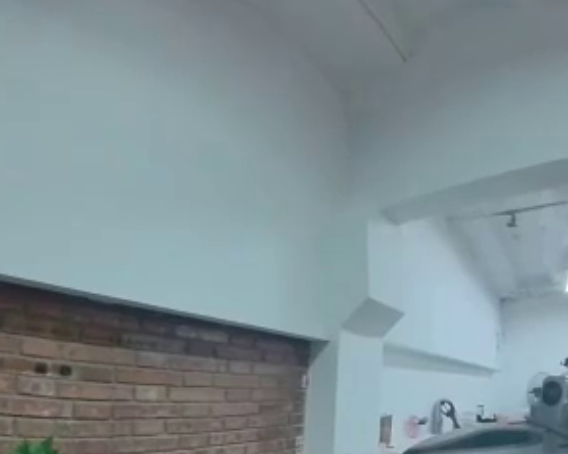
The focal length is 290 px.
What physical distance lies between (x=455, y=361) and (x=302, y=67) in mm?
3146

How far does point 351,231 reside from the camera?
4.968 feet

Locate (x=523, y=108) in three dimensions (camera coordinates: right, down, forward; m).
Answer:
(1.109, -0.661, 1.207)

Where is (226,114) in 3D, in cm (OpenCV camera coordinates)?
(-25.0, -49.3, 133.2)

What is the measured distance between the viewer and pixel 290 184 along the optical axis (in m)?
1.485

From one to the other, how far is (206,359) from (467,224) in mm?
3466

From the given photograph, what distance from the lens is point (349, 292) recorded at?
136.5 centimetres

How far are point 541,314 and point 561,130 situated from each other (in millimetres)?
5432

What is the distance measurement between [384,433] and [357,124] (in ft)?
6.966

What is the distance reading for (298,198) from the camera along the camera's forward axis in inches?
58.95

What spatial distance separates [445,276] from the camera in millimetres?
2913

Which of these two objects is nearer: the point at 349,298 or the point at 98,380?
the point at 98,380

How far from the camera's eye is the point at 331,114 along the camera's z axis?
1976mm

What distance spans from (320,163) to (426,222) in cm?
170.3

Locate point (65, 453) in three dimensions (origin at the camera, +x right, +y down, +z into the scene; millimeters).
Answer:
(-699, 609, 620)

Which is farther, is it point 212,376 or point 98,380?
point 212,376

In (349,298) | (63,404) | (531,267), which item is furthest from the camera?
(531,267)

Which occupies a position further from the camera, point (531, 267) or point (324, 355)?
point (531, 267)

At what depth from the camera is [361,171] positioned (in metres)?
1.801

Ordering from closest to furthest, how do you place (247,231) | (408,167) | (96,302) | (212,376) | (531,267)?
(96,302), (212,376), (247,231), (408,167), (531,267)

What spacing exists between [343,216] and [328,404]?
0.981m

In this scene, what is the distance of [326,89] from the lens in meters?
2.021

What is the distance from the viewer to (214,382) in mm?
1037
